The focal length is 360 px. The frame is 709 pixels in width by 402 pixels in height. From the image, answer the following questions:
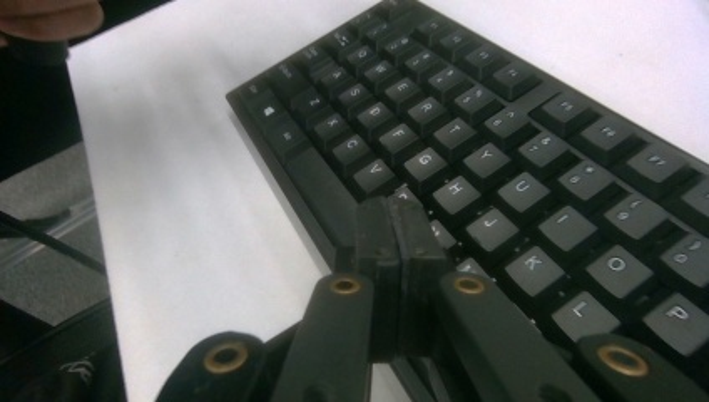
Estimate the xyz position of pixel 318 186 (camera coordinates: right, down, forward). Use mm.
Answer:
(-15, -6, 157)

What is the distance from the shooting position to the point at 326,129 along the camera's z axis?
0.565 feet

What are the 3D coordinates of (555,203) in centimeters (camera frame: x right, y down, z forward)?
(7.2, 0.1, 12.8)

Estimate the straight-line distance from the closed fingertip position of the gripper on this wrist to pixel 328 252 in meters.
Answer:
0.032

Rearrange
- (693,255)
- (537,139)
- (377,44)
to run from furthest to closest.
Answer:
(377,44)
(537,139)
(693,255)

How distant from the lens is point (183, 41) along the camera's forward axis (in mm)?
288

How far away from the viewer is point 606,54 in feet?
0.619

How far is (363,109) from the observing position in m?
0.177

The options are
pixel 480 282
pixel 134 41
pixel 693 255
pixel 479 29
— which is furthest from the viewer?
pixel 134 41

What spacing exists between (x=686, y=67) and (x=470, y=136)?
0.392ft

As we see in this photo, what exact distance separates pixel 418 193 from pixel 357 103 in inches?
2.37

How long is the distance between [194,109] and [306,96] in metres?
0.091

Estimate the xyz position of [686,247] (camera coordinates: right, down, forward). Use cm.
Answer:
(10.0, 1.4, 10.9)

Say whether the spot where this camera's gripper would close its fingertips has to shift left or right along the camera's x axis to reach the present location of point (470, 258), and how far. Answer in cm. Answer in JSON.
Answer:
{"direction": "right", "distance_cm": 3.1}

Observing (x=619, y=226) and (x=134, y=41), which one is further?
(x=134, y=41)

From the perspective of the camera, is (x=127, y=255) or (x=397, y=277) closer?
(x=397, y=277)

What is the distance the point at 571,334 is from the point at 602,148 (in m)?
0.070

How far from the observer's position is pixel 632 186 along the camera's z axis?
127 millimetres

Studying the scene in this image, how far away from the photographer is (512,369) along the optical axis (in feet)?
0.158

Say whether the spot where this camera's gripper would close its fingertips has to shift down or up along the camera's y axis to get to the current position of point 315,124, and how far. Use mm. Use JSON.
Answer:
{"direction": "up", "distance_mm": 44}

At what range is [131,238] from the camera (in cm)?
18.7

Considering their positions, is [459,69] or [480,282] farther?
[459,69]

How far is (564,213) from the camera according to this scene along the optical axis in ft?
0.404

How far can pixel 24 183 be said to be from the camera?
4.186ft

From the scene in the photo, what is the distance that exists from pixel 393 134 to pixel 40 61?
179mm

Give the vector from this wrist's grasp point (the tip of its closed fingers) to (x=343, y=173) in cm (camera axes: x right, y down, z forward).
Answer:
(-1.3, -1.9, 4.8)

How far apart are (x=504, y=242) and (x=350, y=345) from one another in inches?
3.42
